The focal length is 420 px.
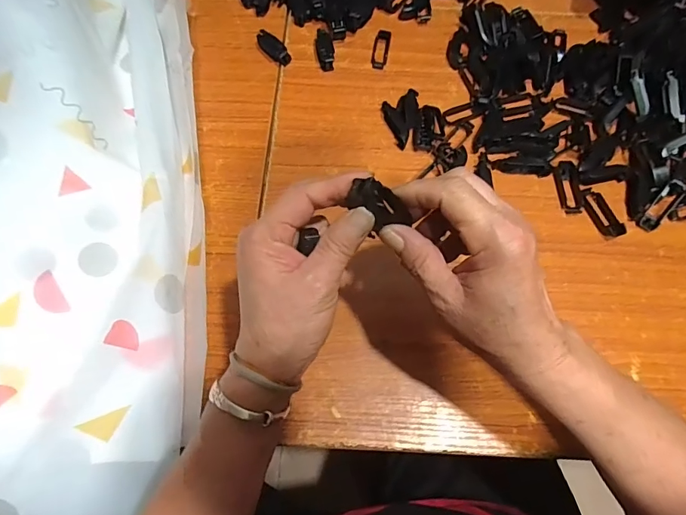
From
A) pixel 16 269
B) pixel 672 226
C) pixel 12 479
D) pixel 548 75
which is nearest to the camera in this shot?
pixel 12 479

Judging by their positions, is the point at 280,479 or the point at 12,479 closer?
the point at 12,479

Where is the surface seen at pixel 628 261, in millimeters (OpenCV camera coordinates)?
(268, 4, 397)

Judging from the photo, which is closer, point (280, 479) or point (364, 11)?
point (364, 11)

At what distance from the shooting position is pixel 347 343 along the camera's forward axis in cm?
36.5

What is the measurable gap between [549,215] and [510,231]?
22.4 cm

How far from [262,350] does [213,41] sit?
0.41m

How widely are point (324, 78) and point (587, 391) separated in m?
0.40

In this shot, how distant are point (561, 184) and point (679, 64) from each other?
0.642 ft

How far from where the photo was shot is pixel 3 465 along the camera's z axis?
1.017ft

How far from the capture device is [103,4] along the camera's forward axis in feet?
1.51

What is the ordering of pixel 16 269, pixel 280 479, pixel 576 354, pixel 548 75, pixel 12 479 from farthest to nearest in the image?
pixel 280 479 > pixel 548 75 > pixel 16 269 > pixel 12 479 > pixel 576 354

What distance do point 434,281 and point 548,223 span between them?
22.4cm

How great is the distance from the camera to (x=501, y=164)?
434 millimetres

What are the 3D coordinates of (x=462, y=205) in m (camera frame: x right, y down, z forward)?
(0.067, -0.029, 0.236)

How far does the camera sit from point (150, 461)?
1.042 ft

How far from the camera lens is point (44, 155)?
0.37m

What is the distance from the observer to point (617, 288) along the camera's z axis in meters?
0.39

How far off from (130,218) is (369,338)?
250mm

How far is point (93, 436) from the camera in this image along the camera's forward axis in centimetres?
31.9

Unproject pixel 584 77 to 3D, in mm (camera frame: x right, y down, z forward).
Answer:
(265, -198, 464)

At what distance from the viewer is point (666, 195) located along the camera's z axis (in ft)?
1.37

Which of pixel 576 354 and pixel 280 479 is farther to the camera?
pixel 280 479
